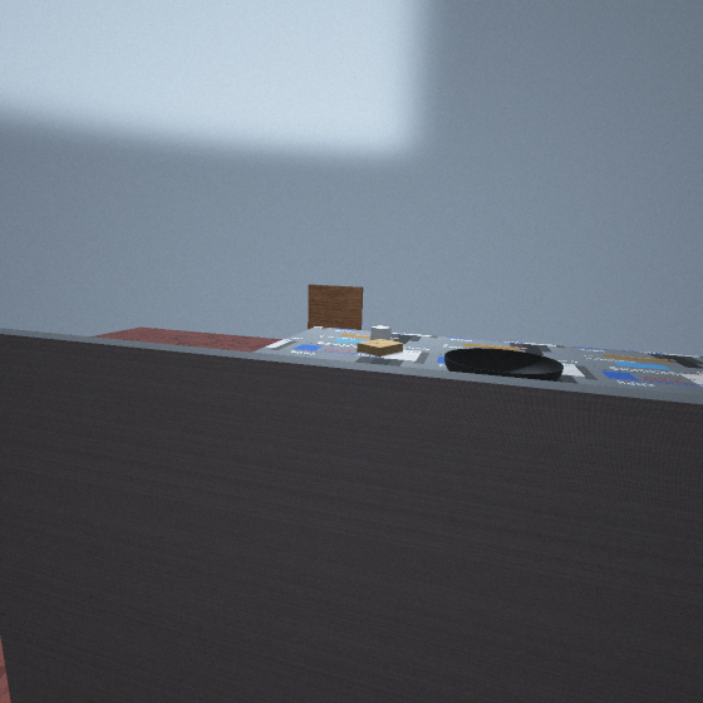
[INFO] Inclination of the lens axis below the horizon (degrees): 12°
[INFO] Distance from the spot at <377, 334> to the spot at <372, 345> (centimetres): 13.7 cm
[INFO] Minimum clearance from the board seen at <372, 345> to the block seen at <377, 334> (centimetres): 4.5 cm
